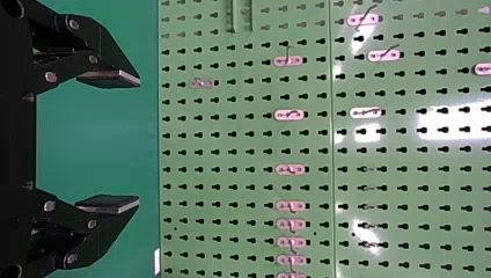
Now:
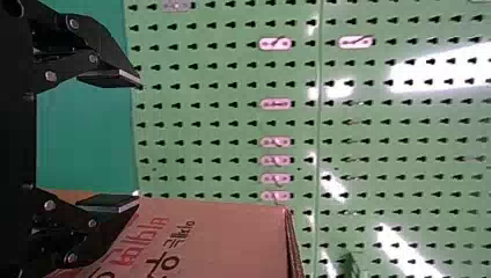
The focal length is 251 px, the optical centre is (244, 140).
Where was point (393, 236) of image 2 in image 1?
out of view
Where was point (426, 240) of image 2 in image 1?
out of view
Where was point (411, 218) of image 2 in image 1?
out of view
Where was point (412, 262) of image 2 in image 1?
out of view
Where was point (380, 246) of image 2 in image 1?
out of view
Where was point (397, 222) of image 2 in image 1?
out of view
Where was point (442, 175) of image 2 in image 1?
out of view
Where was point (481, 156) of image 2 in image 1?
out of view
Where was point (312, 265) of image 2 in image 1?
out of view
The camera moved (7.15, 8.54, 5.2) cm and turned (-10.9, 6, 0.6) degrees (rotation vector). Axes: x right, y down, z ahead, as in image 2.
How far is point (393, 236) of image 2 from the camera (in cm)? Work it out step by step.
Match in image 1: out of view, so can't triangulate
Depth by eye ~ 70.2 cm
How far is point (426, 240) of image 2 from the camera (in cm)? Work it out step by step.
Match in image 1: out of view, so can't triangulate
Depth by eye ~ 69.5 cm
